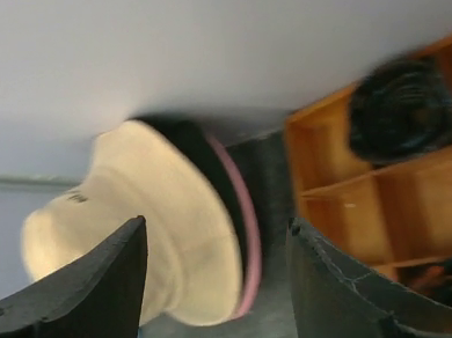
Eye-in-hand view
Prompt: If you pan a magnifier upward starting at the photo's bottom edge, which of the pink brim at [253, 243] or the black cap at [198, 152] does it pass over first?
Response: the pink brim

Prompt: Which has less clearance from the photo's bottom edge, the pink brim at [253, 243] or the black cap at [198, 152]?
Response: the pink brim

